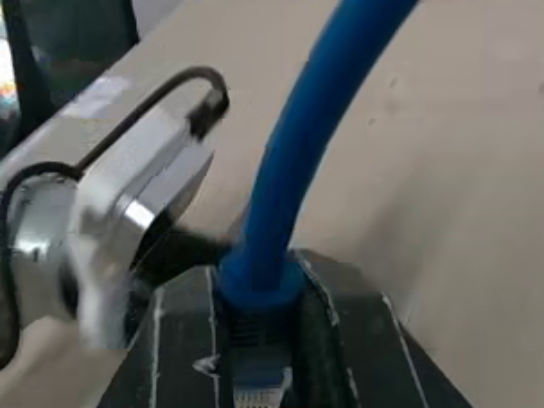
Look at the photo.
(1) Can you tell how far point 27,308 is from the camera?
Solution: About 0.286 m from the camera.
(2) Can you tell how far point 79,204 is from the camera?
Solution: About 0.232 m from the camera.
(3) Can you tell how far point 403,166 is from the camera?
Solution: About 0.343 m from the camera.
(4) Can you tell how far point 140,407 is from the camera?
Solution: About 0.064 m from the camera.
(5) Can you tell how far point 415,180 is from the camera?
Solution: About 0.329 m from the camera.
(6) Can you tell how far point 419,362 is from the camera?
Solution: About 0.073 m from the camera.
